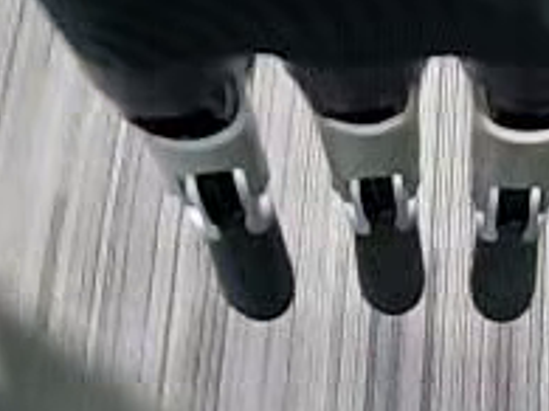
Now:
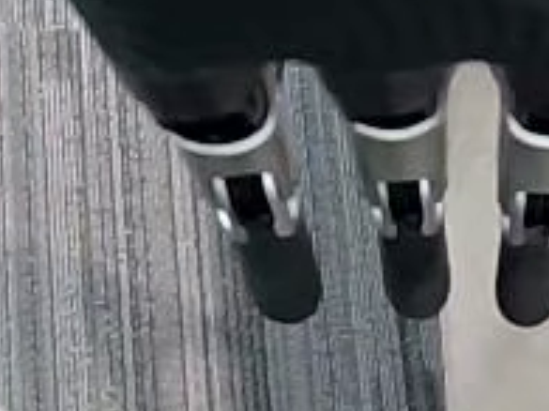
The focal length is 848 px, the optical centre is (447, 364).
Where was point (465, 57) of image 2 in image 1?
on the gripper
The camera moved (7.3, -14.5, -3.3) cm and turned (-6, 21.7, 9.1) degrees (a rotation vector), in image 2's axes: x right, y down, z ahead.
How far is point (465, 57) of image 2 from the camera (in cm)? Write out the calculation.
In image 1: it moves with the camera, so can't triangulate
Depth by eye ≈ 8.8 cm
